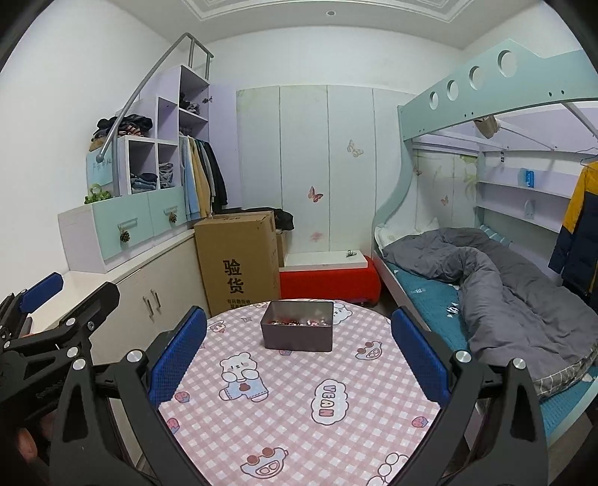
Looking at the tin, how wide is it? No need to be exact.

~6 inches

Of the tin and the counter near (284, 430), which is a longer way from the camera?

The tin

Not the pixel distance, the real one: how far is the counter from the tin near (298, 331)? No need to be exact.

~8 inches

